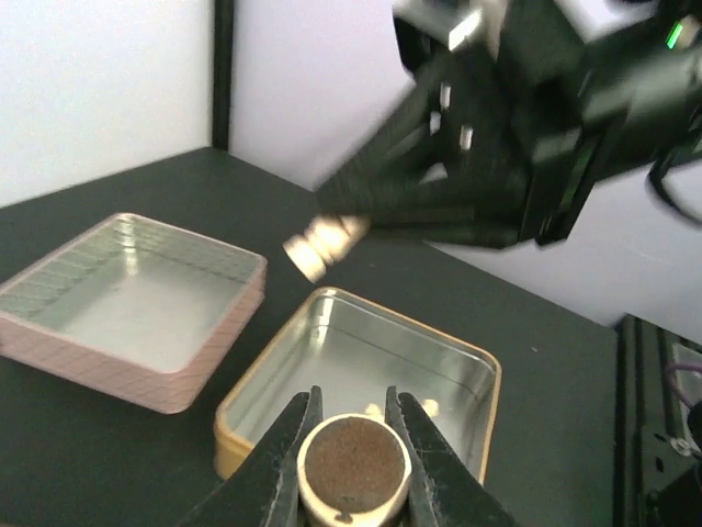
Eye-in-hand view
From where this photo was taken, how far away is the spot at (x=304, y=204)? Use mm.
Somewhere near 657 mm.

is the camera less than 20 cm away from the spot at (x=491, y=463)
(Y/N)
N

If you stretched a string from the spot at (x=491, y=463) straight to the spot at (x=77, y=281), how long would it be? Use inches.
My estimate is 16.7 in.

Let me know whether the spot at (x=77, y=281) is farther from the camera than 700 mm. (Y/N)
N

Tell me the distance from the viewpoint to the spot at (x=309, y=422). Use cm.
The camera is 7.8 cm from the spot at (x=309, y=422).

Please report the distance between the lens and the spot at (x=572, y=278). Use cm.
Somewhere near 60.4 cm.

